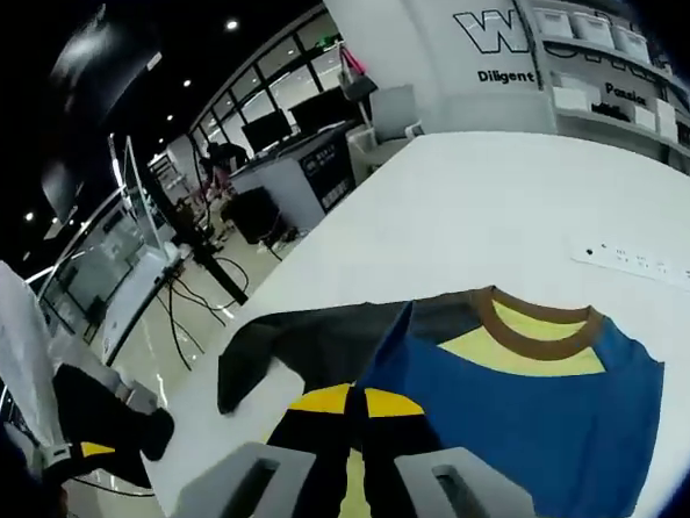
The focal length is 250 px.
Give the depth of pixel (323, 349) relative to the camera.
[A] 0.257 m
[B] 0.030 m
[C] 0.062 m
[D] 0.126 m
[A] 0.257 m
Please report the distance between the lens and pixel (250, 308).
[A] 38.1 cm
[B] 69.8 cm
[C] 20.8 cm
[A] 38.1 cm
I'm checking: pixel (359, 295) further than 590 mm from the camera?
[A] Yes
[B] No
[B] No
